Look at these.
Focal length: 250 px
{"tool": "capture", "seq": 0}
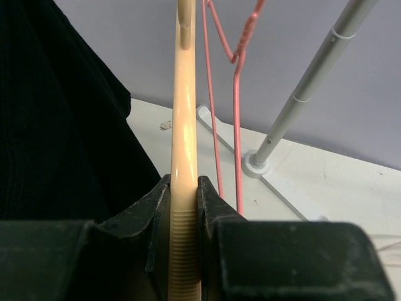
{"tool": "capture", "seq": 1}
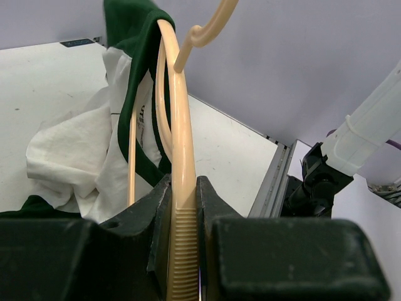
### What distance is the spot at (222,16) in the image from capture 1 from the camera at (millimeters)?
115mm.

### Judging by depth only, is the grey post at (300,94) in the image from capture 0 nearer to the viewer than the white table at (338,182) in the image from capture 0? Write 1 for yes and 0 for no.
1

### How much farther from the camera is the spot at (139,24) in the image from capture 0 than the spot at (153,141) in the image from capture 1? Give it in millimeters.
198mm.

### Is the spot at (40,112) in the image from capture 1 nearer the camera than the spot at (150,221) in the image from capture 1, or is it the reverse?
The spot at (150,221) in the image from capture 1.

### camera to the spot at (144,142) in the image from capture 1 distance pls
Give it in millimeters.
245mm.

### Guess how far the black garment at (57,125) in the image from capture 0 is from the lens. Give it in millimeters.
174mm.

